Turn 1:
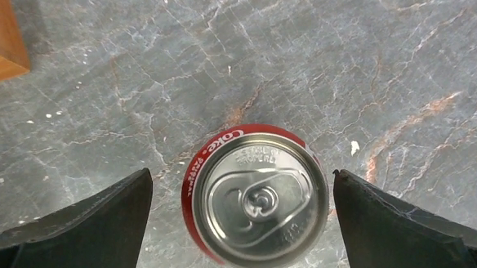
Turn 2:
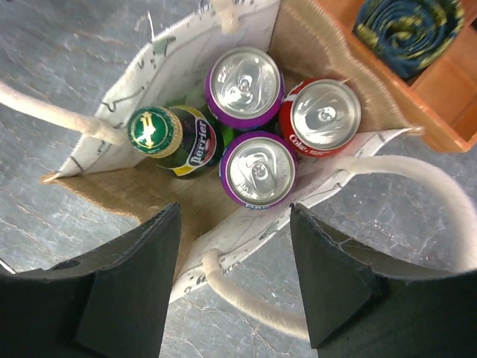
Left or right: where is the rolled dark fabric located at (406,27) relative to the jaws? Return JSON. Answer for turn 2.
{"answer": "right"}
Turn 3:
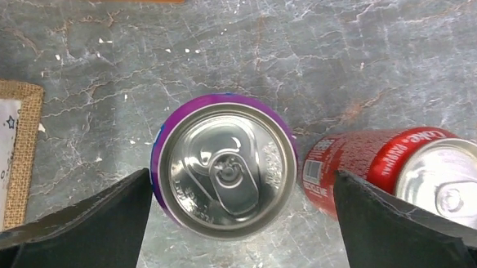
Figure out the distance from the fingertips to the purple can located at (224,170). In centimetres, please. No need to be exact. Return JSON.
{"answer_cm": 3}
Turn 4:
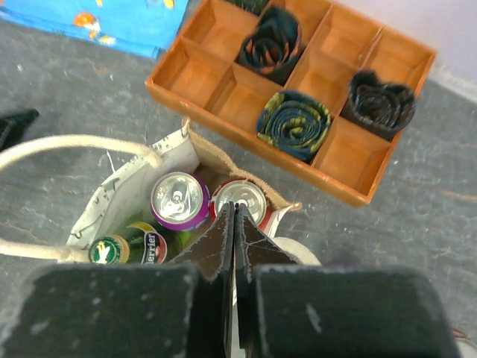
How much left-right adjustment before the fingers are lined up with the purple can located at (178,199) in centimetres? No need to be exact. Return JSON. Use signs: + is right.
{"right_cm": -6}
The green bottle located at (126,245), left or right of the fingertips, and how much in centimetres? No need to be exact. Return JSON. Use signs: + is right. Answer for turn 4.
{"right_cm": -9}
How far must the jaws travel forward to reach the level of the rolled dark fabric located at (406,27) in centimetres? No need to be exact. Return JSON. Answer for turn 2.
{"answer_cm": 23}
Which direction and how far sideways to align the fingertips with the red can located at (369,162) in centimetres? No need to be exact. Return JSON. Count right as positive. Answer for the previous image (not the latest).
{"right_cm": 6}
